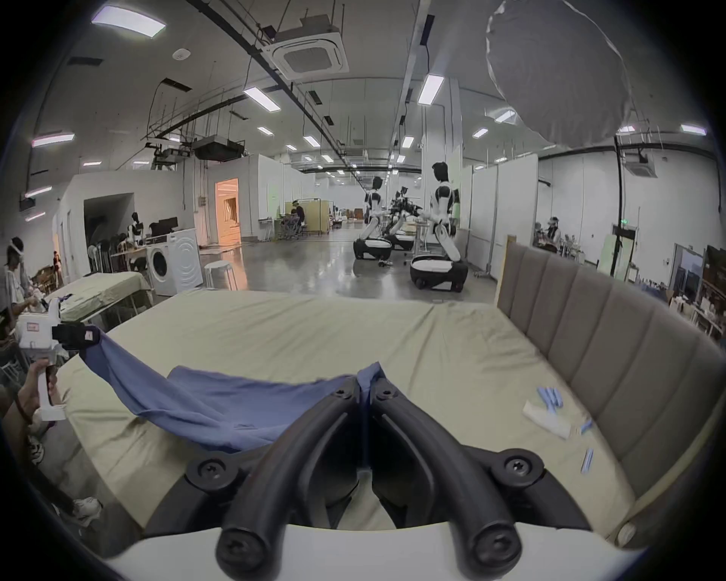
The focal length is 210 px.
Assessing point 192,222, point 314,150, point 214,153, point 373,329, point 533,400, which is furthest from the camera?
point 314,150

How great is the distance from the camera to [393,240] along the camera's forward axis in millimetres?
4845

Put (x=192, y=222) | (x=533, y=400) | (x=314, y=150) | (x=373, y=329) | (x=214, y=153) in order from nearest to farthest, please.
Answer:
1. (x=533, y=400)
2. (x=373, y=329)
3. (x=214, y=153)
4. (x=192, y=222)
5. (x=314, y=150)

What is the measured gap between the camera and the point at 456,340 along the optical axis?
726 mm

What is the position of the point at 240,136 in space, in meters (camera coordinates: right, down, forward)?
(-4.560, -5.749, 5.825)

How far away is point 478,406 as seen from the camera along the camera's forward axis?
43.2cm

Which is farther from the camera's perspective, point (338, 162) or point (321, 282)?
point (338, 162)

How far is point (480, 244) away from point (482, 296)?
1453 mm

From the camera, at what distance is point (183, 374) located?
46.4 centimetres

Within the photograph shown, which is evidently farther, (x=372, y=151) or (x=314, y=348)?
(x=372, y=151)

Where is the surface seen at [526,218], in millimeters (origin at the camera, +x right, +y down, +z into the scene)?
(1961, -861, 1999)

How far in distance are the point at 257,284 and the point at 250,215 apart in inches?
204.03

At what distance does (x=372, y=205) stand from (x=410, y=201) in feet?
5.190

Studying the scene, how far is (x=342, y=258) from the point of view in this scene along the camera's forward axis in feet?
14.277

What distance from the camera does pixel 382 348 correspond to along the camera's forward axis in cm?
69.1

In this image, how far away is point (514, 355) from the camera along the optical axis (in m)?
0.605

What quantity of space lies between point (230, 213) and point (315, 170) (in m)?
3.679

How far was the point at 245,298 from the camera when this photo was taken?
1056mm

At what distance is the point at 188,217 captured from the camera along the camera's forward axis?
5773mm

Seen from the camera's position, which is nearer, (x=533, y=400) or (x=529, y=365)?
(x=533, y=400)

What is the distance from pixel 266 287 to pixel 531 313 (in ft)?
9.542

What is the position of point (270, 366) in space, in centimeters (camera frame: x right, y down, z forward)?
(-27.4, 22.6, 57.7)

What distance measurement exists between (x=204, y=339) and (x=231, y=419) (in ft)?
1.467
